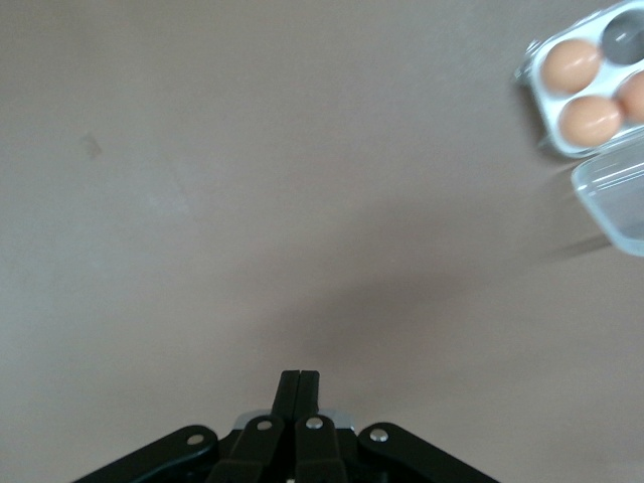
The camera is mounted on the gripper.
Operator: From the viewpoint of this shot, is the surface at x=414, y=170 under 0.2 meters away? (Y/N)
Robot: N
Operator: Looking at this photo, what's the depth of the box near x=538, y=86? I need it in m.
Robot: About 0.325 meters
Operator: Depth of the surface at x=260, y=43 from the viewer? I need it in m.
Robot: About 0.400 meters
